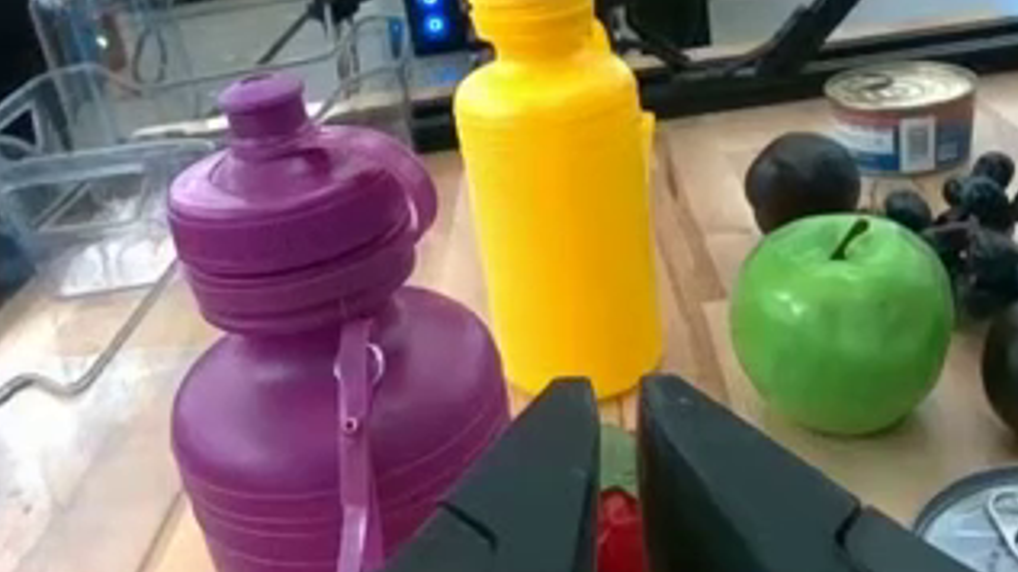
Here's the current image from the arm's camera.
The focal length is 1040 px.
[INFO] the green apple - width: 7.7 cm
[INFO] more remote of the purple bottle at column 338, row 409 and the yellow bottle at column 553, row 123: the yellow bottle
